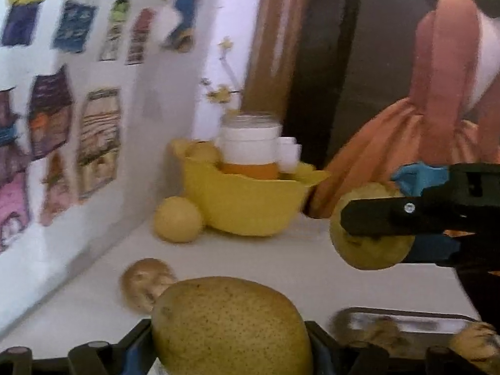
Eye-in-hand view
If the robot grabbed the white cap @ (287, 153) when it meant to grab the loose lemon @ (176, 218), did it err to the right or left?
=> Right
If the loose lemon @ (176, 218) is going to bump into the white cap @ (287, 153) by moving sideways, it has to move which way in the picture, right or left?
=> Right
